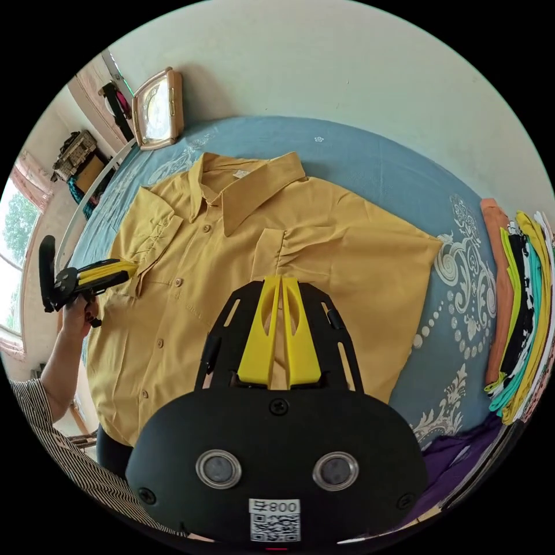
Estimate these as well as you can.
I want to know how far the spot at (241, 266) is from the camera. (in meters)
0.222 m
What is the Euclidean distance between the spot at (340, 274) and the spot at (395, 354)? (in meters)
0.121 m
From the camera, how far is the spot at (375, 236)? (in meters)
0.193 m
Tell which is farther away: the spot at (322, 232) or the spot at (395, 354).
the spot at (322, 232)
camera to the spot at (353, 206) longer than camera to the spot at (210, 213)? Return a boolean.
false
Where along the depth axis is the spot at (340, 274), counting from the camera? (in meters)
0.197 m
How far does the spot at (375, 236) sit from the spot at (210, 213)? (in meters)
0.267 m
